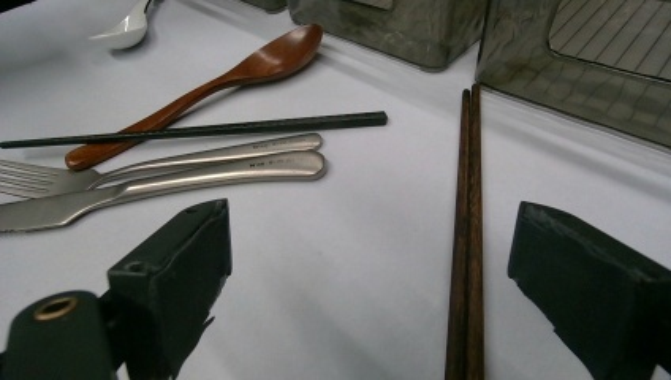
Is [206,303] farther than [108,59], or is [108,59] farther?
[108,59]

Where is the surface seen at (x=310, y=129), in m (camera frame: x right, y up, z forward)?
(-0.014, 0.035, 0.201)

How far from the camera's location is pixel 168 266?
6.1 cm

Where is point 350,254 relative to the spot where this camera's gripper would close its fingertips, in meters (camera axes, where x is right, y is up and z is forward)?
(-0.002, -0.021, 0.034)

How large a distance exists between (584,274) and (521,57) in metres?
0.144

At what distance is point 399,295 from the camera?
0.132 metres

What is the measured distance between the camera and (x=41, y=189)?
0.196 meters

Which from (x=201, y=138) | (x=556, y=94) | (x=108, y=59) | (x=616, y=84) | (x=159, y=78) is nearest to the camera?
(x=616, y=84)

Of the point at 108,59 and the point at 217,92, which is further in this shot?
the point at 108,59

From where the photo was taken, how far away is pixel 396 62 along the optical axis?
230 millimetres

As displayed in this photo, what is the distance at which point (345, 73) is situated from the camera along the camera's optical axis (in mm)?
231

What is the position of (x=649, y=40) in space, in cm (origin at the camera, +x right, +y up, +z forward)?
(18.9, 9.0, 20.6)

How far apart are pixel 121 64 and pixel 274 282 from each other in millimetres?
262

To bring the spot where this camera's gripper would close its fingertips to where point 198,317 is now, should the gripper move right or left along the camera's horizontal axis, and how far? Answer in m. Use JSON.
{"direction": "left", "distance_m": 0.037}

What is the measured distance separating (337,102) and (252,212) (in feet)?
0.294

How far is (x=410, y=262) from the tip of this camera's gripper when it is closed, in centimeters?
4.2

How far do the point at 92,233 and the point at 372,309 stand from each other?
0.148m

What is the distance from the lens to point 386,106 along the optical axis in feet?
0.667

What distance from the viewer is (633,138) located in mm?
162

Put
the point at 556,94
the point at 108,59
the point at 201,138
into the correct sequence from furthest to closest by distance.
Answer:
1. the point at 108,59
2. the point at 201,138
3. the point at 556,94

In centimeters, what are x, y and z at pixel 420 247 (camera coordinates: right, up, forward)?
(3.5, -2.4, 14.3)

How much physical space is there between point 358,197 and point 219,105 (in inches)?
4.96

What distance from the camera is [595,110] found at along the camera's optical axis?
16.6 cm

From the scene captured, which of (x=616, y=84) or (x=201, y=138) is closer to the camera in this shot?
(x=616, y=84)

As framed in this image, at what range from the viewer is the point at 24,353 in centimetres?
4.7

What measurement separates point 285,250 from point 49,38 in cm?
37.9

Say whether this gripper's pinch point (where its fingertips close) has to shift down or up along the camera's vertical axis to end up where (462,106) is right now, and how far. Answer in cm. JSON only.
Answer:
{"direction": "up", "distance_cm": 5.3}
